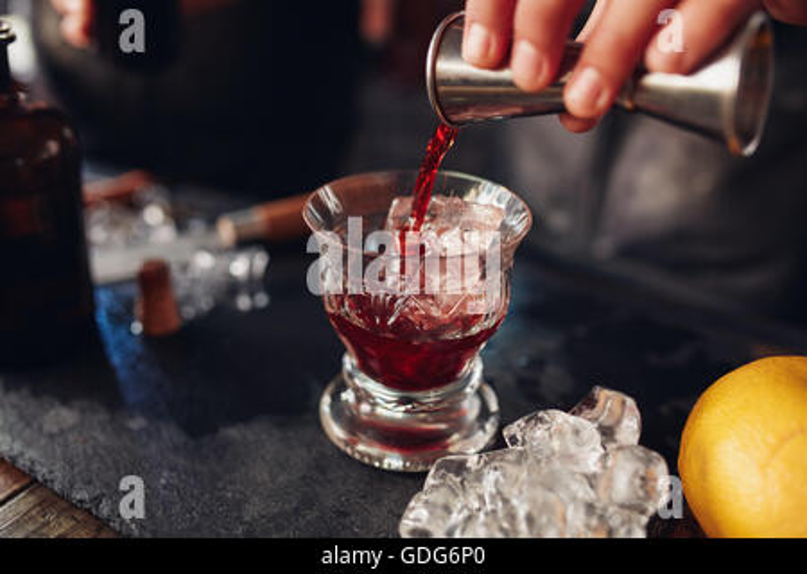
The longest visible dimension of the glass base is 6.0 centimeters.
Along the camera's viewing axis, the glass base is 37.2 centimeters out.
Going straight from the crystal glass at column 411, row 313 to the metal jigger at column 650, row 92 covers 10.1 centimeters.
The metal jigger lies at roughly 31.6 centimeters from the camera.
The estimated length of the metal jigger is 9.8 centimeters.
